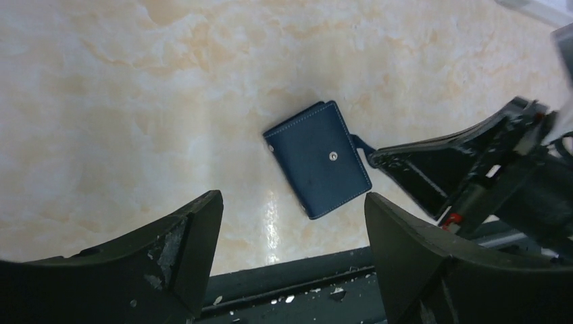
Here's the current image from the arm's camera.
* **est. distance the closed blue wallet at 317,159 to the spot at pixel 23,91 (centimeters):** 24.1
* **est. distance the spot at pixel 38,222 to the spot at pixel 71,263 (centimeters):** 22.0
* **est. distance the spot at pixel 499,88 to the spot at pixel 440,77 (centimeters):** 15.0
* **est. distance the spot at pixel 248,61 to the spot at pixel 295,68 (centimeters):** 5.2
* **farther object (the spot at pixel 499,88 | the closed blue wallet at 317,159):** spot at pixel 499,88
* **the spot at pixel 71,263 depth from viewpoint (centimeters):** 5.5
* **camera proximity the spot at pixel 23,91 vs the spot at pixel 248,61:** spot at pixel 23,91
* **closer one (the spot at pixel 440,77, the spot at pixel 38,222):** spot at pixel 38,222
